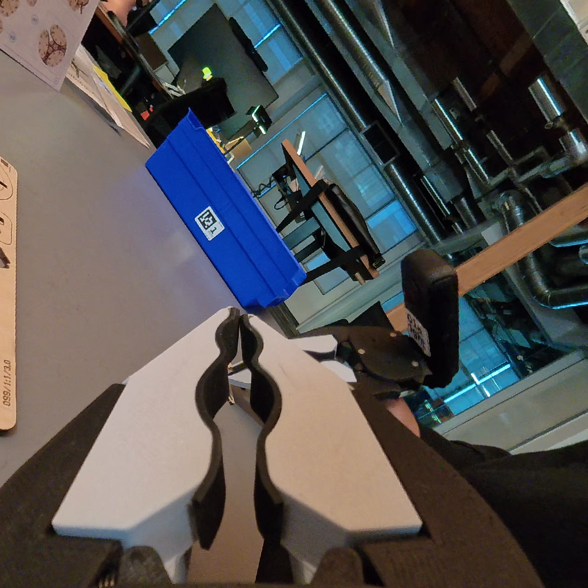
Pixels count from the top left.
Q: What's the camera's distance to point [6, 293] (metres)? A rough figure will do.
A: 0.15 metres
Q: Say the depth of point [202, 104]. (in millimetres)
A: 2411 millimetres
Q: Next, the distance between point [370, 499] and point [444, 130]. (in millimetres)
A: 5360 millimetres
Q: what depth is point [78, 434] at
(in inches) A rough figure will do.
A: 3 inches
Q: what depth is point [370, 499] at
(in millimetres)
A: 67 millimetres
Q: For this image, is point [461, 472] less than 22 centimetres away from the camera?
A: no
